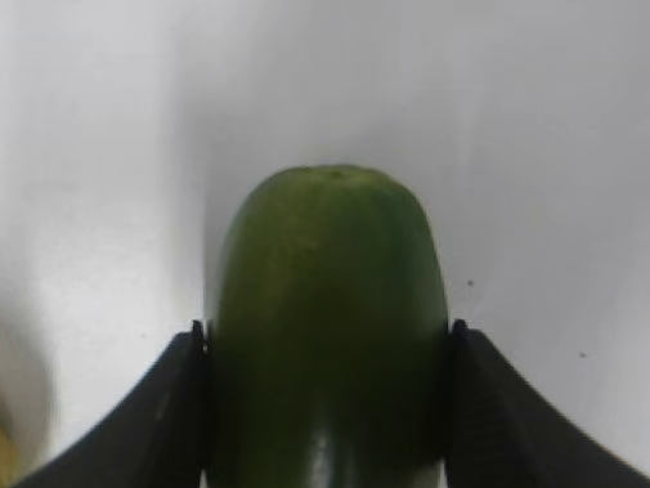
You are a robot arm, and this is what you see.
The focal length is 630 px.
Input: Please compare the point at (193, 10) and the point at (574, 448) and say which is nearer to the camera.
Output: Closer: the point at (574, 448)
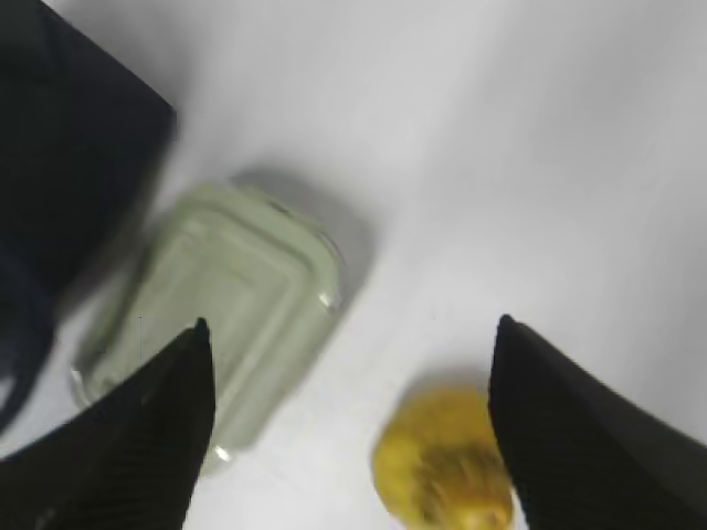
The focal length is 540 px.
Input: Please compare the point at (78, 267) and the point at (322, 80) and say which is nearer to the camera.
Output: Closer: the point at (78, 267)
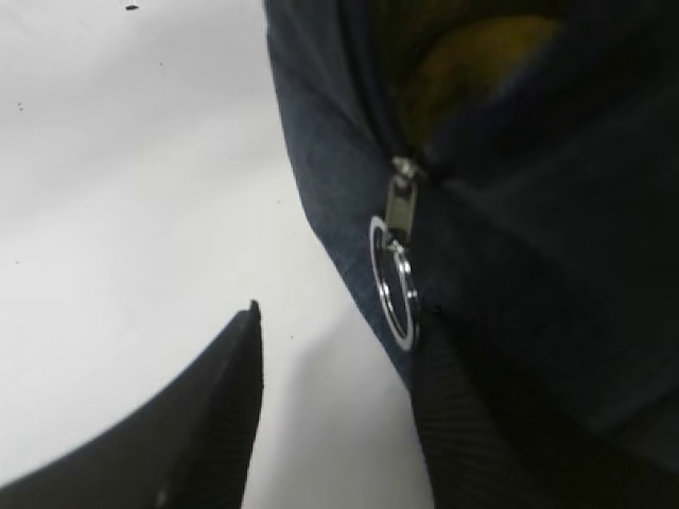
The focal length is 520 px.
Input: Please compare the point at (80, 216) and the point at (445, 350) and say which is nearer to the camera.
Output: Closer: the point at (445, 350)
